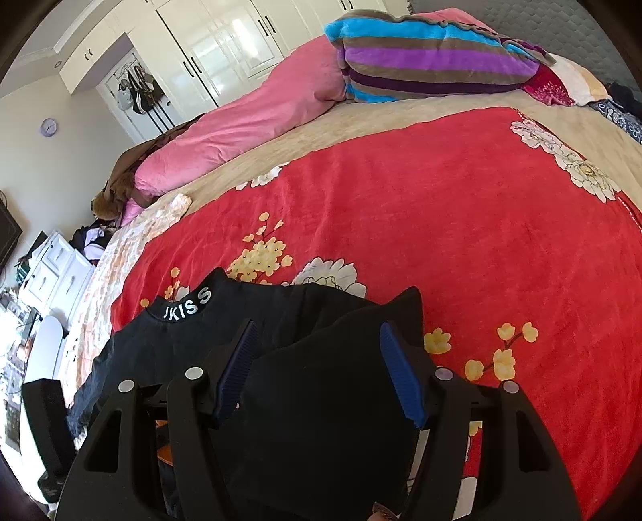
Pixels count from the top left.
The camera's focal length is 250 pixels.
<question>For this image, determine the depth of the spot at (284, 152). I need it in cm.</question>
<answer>approx. 52.9 centimetres</answer>
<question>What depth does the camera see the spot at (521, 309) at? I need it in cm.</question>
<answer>approx. 13.9 centimetres</answer>
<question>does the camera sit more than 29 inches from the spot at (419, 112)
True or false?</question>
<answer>false</answer>
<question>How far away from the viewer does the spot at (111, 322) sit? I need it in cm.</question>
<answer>approx. 33.6 centimetres</answer>
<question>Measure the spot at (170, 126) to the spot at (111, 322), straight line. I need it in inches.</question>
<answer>approx. 122.2 inches</answer>
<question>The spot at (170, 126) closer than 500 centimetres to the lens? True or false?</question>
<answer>true</answer>
